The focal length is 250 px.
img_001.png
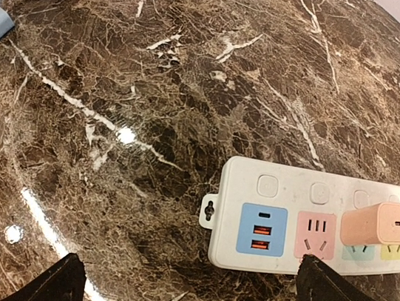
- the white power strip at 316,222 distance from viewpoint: 16.5 cm
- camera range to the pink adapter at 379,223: 12.5 cm
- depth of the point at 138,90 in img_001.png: 22.4 cm
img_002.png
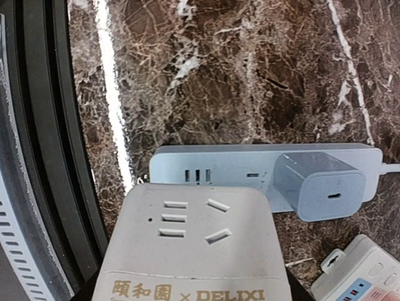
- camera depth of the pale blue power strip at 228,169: 15.5 cm
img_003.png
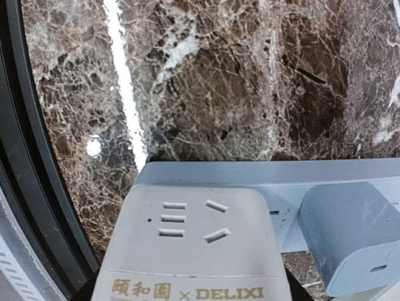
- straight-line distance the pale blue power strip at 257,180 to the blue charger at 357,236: 4.8 cm
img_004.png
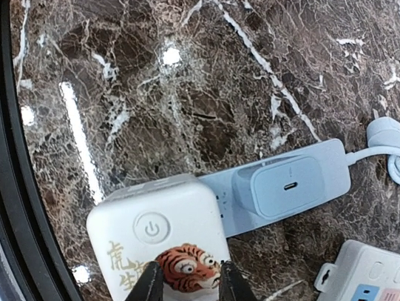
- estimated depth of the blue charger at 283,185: 12.2 cm
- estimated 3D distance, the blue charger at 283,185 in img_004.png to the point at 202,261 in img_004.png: 5.5 cm
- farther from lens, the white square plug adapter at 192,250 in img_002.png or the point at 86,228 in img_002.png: the point at 86,228 in img_002.png
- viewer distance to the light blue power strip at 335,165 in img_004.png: 17.1 cm
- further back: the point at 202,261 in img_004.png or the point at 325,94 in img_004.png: the point at 325,94 in img_004.png
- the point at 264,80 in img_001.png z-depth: 23.8 cm
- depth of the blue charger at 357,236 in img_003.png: 7.1 cm
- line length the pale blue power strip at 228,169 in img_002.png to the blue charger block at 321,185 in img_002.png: 5.9 cm
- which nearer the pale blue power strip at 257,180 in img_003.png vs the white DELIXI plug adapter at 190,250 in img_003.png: the white DELIXI plug adapter
